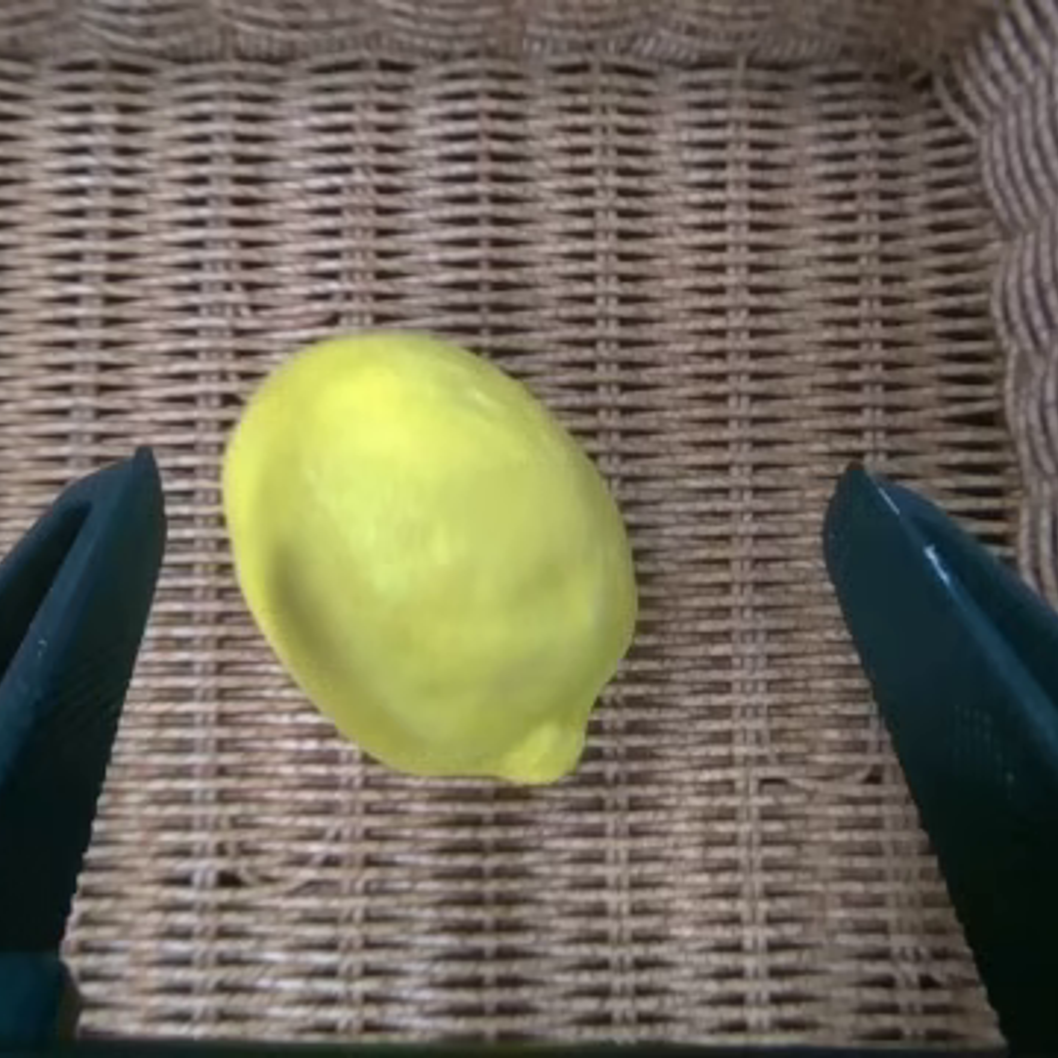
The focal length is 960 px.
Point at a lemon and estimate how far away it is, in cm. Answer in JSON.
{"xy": [433, 553], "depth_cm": 14.3}
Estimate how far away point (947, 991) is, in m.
0.196
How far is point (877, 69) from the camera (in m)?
0.226
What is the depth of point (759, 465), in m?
0.212
